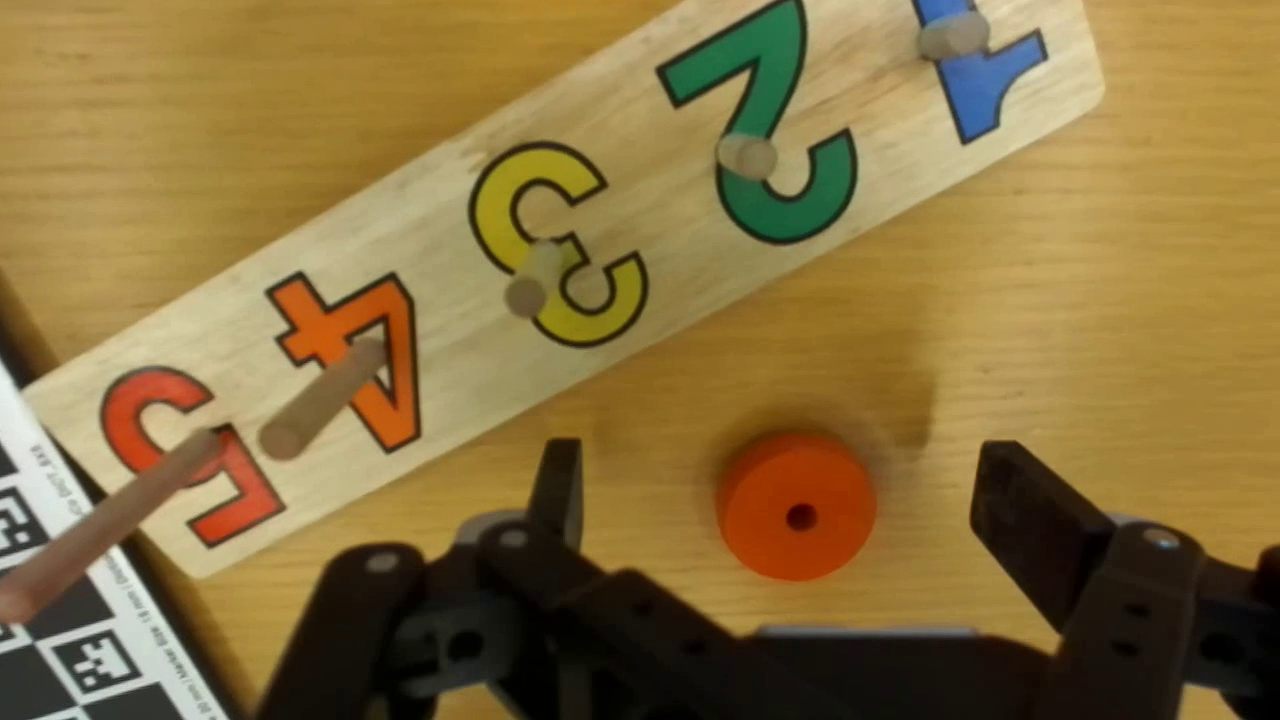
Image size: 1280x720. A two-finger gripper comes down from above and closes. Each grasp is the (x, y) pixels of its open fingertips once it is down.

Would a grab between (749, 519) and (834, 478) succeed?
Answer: No

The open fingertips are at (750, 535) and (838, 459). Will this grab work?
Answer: No

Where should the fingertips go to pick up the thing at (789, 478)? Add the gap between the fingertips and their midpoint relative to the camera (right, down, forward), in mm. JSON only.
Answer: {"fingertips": [[680, 545], [906, 450]], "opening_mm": 58, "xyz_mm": [35, 32, 176]}

